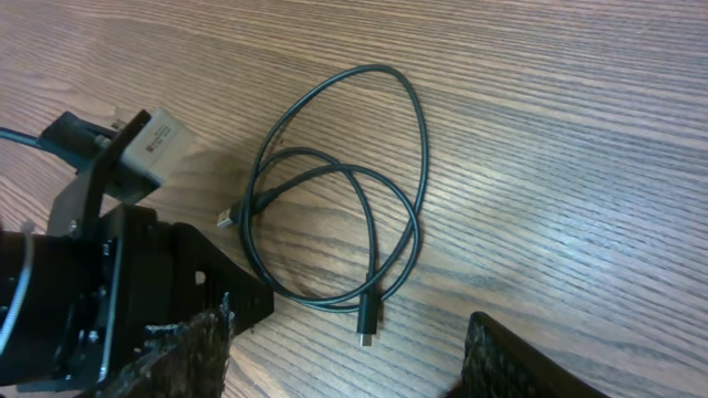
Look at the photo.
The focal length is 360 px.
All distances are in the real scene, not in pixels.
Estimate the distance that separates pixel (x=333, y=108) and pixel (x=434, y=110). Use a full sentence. Pixel (x=333, y=108) and pixel (x=434, y=110) are 70 mm apart.
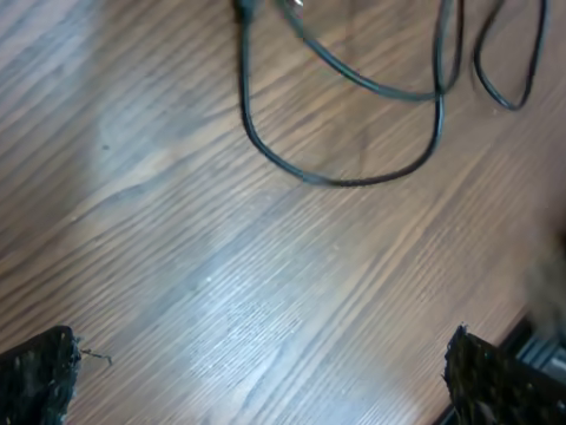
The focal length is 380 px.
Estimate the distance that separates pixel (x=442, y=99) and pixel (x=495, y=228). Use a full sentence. Pixel (x=442, y=99) and pixel (x=495, y=228) are 144 mm apart.
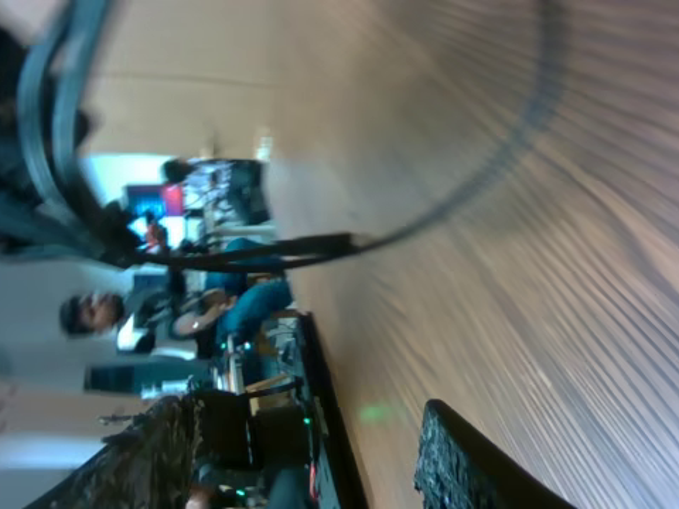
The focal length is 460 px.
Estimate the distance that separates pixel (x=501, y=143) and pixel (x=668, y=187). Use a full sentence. Pixel (x=501, y=143) and pixel (x=668, y=187) are 87 mm apart.
